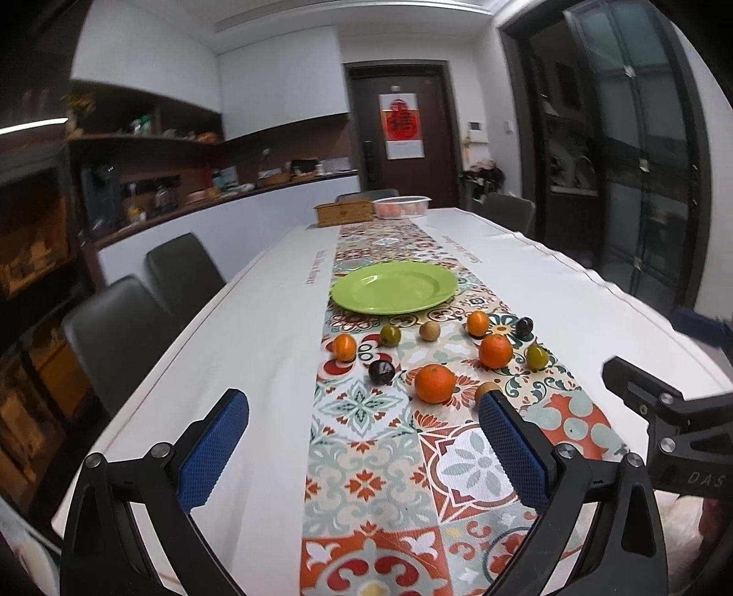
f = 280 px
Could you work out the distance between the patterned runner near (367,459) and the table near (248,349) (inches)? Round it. Roughly 10 in.
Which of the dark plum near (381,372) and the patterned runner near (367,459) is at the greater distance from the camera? It would be the dark plum.
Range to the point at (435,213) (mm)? About 1246 mm from the camera.
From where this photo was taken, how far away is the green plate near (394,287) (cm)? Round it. 52 cm, roughly.
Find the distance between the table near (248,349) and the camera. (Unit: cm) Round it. Roughly 40 cm.
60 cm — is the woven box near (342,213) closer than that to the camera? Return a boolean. false
